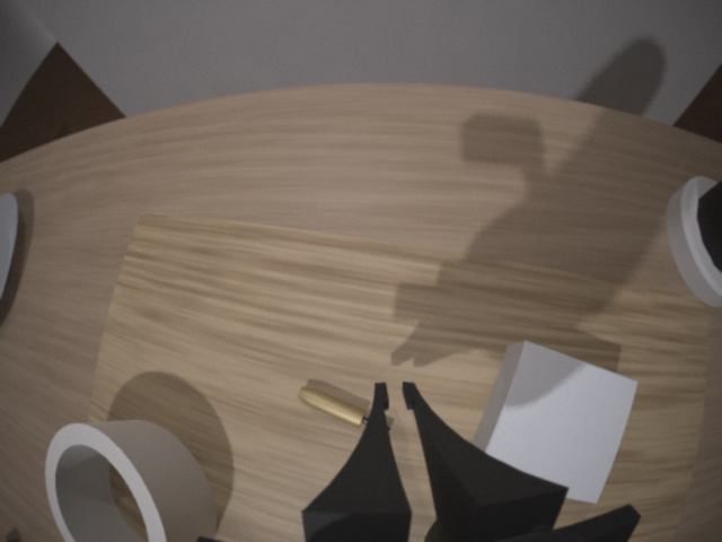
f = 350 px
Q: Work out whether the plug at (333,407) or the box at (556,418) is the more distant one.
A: the plug
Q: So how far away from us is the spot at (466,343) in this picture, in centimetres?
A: 16.2 centimetres
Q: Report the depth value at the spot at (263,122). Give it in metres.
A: 0.219 metres
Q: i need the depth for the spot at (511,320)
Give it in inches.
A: 6.4 inches
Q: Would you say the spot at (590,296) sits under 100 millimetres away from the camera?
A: no
